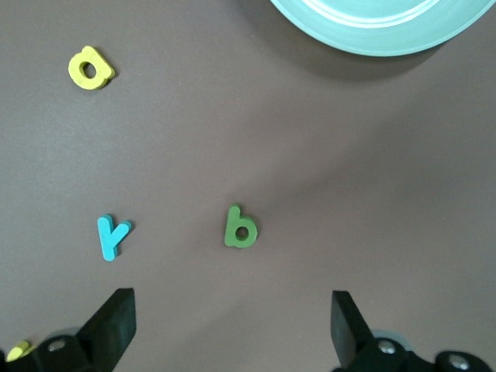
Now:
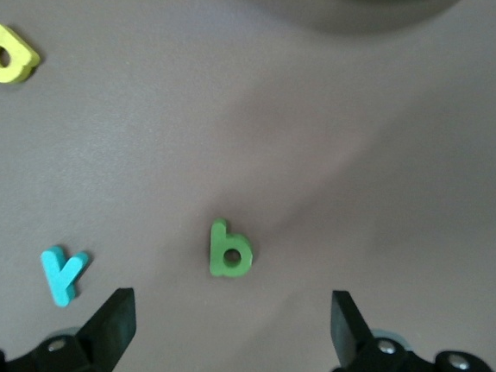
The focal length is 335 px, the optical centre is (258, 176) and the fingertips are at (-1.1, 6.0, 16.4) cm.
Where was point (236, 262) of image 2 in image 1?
[244, 237]
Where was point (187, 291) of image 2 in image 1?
[205, 256]
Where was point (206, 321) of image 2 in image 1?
[217, 280]
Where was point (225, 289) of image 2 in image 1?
[235, 256]
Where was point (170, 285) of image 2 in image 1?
[192, 251]
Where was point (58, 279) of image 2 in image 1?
[108, 239]
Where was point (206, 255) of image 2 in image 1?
[222, 230]
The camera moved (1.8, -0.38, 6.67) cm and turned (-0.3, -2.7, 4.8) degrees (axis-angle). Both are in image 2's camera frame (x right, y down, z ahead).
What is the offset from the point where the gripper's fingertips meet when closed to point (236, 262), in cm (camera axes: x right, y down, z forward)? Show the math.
Match in image 1: (244, 237)
Lens distortion: small
With the camera's turn undone = (244, 237) rotated by (0.3, 2.7, -4.8) degrees = (265, 235)
Shift in x = 265 - 236 = 29 px
Pixels from centre = 265 - 258 = 7 px
Depth = (focal length * move right - pixels from centre * move ahead) / shift = (335 * 1.8 - 7 * 6.67) / 29 = (603 - 46.69) / 29 = 556.31 / 29 = 19.2 cm
Right of the camera = (x - centre x) * depth / focal length = (236 - 258) * 19.2 / 335 = -1.3 cm
Down from the camera = (y - centre y) * depth / focal length = (262 - 176) * 19.2 / 335 = 4.9 cm
From the fingertips = (right, down, depth) - fingertips = (-1.3, 4.9, 19.2) - (-1.1, 6.0, 16.4) = (-0.2, -1.1, 2.8) cm
Would closing now pinch that exact spot? no
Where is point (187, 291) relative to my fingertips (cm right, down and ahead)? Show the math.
Match in image 1: (205, 256)
Lens distortion: small
With the camera's turn undone = (205, 256) rotated by (0.3, 2.7, -4.8) degrees = (228, 257)
Shift in x = 228 - 187 = 41 px
Pixels from centre = 228 - 258 = -30 px
Depth = (focal length * move right - pixels from centre * move ahead) / shift = (335 * 1.8 - (-30) * 6.67) / 41 = (603 - (-200.1)) / 41 = 803.1 / 41 = 19.6 cm
Right of the camera = (x - centre x) * depth / focal length = (187 - 258) * 19.6 / 335 = -4.2 cm
Down from the camera = (y - centre y) * depth / focal length = (291 - 176) * 19.6 / 335 = 6.7 cm
From the fingertips = (right, down, depth) - fingertips = (-4.2, 6.7, 19.6) - (-1.1, 6.0, 16.4) = (-3.1, 0.7, 3.2) cm
Would closing now pinch that exact spot? no
